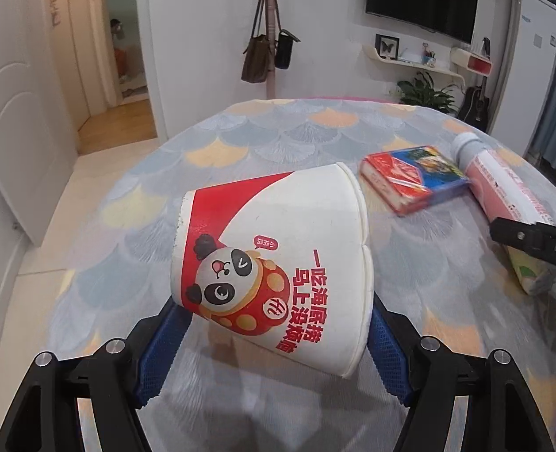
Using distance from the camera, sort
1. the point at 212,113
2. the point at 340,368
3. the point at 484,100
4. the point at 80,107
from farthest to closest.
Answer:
1. the point at 80,107
2. the point at 484,100
3. the point at 212,113
4. the point at 340,368

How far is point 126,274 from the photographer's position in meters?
0.152

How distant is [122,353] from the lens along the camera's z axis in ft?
0.207

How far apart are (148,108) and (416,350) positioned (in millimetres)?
2668

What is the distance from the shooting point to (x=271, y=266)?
0.087m

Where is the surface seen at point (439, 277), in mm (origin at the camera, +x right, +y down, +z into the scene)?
(105, 34, 153)

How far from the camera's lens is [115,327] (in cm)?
12.7

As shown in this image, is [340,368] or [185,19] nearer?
[340,368]

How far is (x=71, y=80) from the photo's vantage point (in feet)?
5.717

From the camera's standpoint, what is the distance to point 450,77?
164.3 centimetres

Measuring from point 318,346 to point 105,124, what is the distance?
104.55 inches

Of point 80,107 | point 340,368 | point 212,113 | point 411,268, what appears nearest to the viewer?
point 340,368

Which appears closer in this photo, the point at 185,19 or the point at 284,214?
the point at 284,214

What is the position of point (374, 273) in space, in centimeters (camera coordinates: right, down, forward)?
(5.9, 2.9, 15.6)

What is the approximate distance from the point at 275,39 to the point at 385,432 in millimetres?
1424

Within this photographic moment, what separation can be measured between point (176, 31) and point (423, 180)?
1.524 m

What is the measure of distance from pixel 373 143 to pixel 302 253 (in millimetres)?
216

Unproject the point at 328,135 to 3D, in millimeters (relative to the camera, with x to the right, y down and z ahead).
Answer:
(52, -92, 266)

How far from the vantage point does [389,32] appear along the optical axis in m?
1.341

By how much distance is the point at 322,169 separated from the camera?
0.111m

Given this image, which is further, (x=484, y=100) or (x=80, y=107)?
(x=80, y=107)

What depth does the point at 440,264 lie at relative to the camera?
0.524ft

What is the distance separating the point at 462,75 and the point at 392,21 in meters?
0.885
